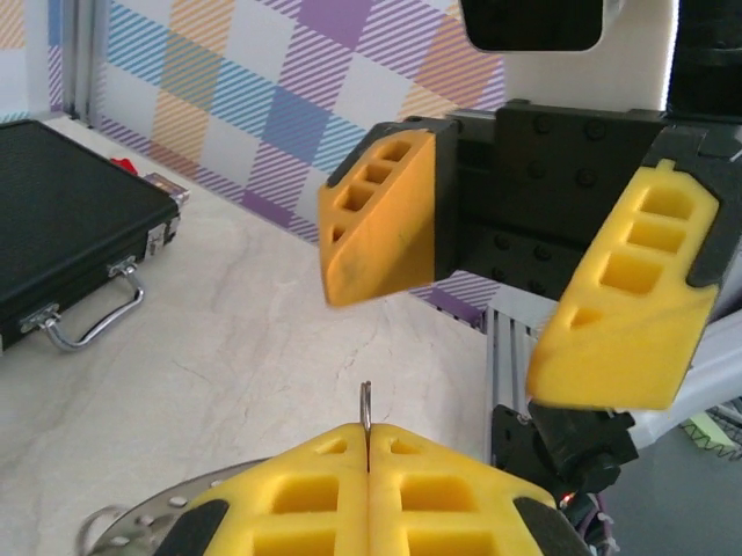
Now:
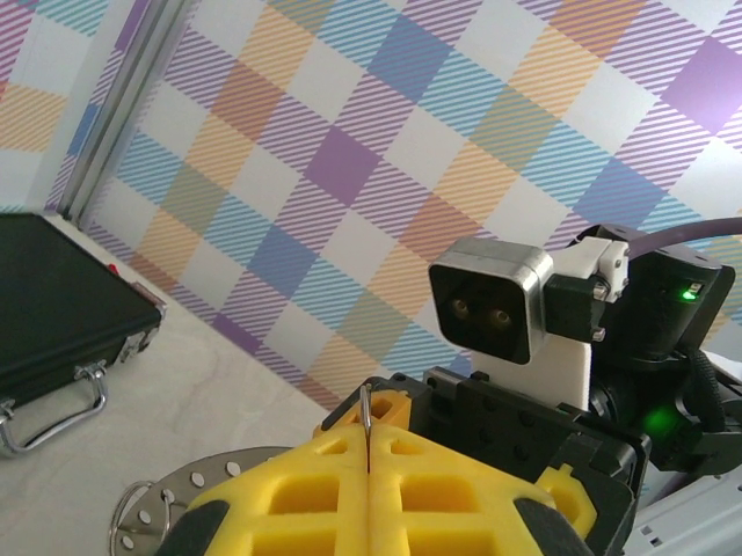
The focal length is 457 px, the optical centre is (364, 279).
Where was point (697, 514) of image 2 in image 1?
[735, 337]
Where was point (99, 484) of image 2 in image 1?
[153, 365]
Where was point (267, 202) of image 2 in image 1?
[266, 61]
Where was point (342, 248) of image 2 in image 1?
[355, 100]
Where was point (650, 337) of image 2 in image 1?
moved
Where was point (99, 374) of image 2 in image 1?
[130, 270]
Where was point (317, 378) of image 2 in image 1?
hidden
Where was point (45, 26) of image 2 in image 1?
out of view
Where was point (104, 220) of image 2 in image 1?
[112, 112]
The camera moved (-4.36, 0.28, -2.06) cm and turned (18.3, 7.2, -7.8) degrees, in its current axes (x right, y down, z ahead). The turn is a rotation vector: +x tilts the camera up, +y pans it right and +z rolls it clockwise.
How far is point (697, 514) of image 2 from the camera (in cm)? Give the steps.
Match in image 1: (735, 337)
Lens distortion: small
With the camera's turn undone = (735, 337) rotated by (-18.3, -7.2, 7.8) degrees = (661, 533)
Shift in x = 661 - 697 = -36 px
Pixels from centre = 661 - 364 = 297 px
Depth = (focal length × move right - pixels from centre × move ahead) / shift = (457 × (-4.36) - 297 × (-2.06)) / (-36) = (-1992.52 - (-611.82)) / (-36) = -1380.7 / (-36) = 38.4 cm
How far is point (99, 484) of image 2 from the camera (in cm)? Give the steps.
Match in image 1: (153, 365)
Lens distortion: small
With the camera's turn undone = (153, 365) rotated by (-18.3, -7.2, 7.8) degrees = (25, 504)
Shift in x = 25 - 99 = -74 px
Pixels from centre = 25 - 364 = -339 px
Depth = (focal length × move right - pixels from centre × move ahead) / shift = (457 × (-4.36) - (-339) × (-2.06)) / (-74) = (-1992.52 - 698.34) / (-74) = -2690.86 / (-74) = 36.4 cm
